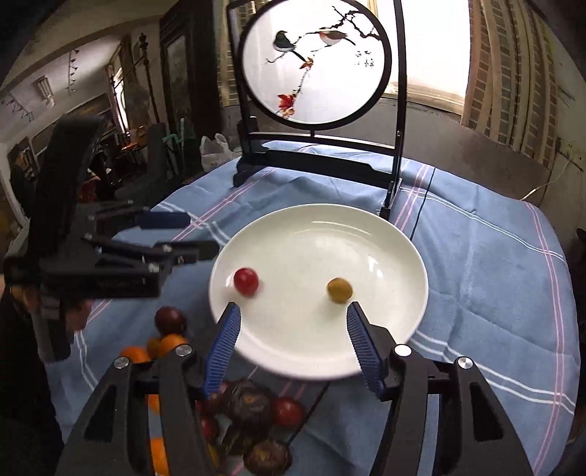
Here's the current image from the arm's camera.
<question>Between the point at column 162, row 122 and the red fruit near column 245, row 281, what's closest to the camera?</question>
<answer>the red fruit near column 245, row 281</answer>
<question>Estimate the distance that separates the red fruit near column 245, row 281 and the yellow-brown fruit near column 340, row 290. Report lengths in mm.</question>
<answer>roughly 105 mm</answer>
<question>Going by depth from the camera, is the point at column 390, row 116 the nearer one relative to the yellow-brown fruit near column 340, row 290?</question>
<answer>no</answer>
